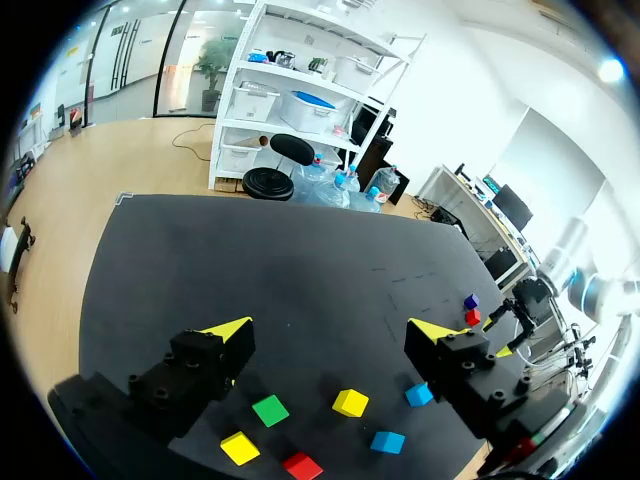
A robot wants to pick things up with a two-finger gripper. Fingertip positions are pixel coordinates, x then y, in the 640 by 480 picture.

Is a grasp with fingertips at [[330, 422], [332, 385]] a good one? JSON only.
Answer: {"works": false, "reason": "slips"}

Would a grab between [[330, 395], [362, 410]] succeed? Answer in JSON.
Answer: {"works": true}

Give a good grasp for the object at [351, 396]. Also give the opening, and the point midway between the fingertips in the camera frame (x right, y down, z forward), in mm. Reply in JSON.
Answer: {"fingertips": [[348, 386], [348, 421]], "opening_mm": 53, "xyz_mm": [24, 209, 216]}

